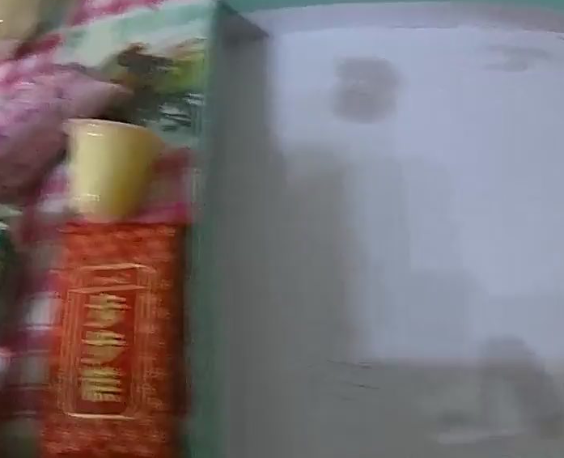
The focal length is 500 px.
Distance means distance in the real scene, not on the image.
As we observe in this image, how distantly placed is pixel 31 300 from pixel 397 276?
161mm

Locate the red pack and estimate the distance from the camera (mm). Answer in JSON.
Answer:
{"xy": [116, 348], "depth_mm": 179}

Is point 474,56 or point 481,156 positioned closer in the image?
point 481,156

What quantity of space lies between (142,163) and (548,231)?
17.6 cm

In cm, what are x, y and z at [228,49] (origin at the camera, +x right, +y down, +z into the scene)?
(-2.8, -9.6, 25.3)

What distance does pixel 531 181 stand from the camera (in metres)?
0.20

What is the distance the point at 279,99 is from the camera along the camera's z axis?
23.8cm

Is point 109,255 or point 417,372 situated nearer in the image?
point 417,372

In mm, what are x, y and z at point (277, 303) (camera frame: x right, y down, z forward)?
(-2, 28, 189)

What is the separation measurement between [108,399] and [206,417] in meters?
0.04

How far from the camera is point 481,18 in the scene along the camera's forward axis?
0.814ft

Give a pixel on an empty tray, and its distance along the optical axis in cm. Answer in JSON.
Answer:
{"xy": [512, 202], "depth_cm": 19.9}

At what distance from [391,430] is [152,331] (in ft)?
0.31

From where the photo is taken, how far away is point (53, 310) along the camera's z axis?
20.2 cm

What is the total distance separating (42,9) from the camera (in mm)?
298

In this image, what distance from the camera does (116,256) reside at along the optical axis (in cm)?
19.9

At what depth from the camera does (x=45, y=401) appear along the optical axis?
17.0 centimetres

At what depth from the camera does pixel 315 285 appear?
0.19 metres

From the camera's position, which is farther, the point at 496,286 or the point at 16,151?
the point at 16,151
